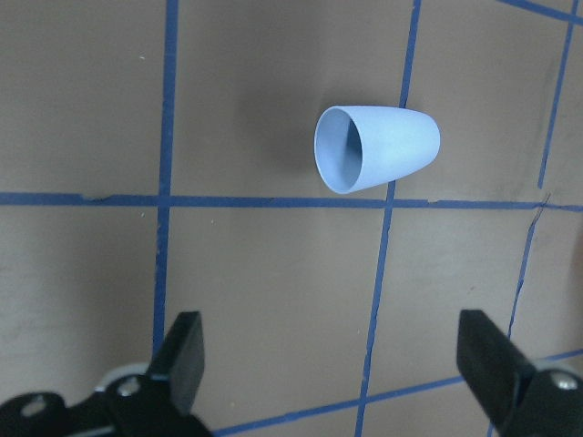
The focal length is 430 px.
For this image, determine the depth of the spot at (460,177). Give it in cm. 50.3 centimeters
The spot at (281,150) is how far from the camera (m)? 0.403 meters
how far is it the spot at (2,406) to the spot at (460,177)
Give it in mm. 491 millimeters
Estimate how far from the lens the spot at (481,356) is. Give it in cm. 12.5 centimeters
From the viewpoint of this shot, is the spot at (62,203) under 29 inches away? yes
